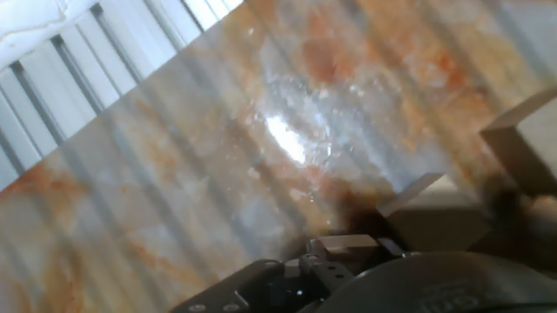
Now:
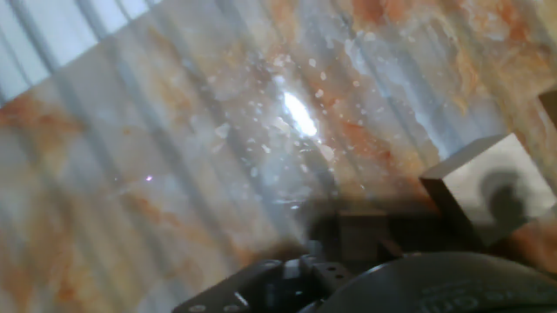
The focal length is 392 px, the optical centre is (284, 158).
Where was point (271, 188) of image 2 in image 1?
[249, 228]
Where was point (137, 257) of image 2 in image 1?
[138, 299]
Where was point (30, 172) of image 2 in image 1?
[45, 230]
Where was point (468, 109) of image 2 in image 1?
[416, 149]
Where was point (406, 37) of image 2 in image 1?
[356, 91]
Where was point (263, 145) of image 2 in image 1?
[239, 192]
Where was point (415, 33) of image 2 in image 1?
[363, 87]
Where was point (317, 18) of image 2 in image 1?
[278, 81]
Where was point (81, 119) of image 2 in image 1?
[85, 182]
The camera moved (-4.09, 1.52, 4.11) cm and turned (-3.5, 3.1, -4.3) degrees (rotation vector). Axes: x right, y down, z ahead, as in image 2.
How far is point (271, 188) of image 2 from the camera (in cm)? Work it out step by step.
Match in image 1: (249, 228)
Lens distortion: small
Corrected for the turn = (249, 228) rotated by (3.5, -3.1, 4.3) degrees = (224, 200)
Shift in x = 224 − 271 = -47 px
Pixels from centre = 224 − 284 = -60 px
Depth = (focal length × move right − pixels from centre × move ahead) / shift = (392 × (-4.09) − (-60) × 4.11) / (-47) = (-1603.28 − (-246.6)) / (-47) = -1356.68 / (-47) = 28.9 cm
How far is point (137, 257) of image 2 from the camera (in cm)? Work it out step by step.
Match in image 1: (138, 299)
Lens distortion: small
Corrected for the turn = (138, 299) rotated by (3.5, -3.1, 4.3) degrees = (107, 263)
Shift in x = 107 − 137 = -30 px
Pixels from centre = 107 − 284 = -177 px
Depth = (focal length × move right − pixels from centre × move ahead) / shift = (392 × (-4.09) − (-177) × 4.11) / (-30) = (-1603.28 − (-727.47)) / (-30) = -875.81 / (-30) = 29.2 cm
